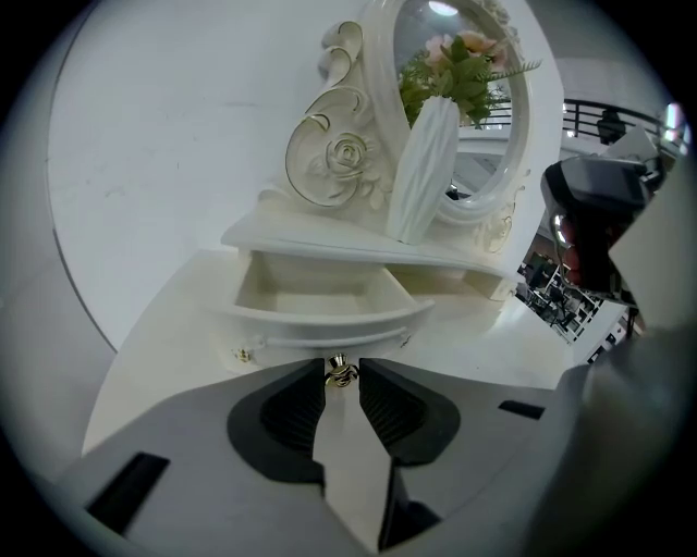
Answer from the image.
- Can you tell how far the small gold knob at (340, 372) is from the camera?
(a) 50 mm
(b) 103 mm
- b
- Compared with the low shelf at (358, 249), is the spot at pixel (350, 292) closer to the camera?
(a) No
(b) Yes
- a
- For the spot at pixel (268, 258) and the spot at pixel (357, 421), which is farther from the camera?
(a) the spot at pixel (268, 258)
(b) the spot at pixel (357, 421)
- a
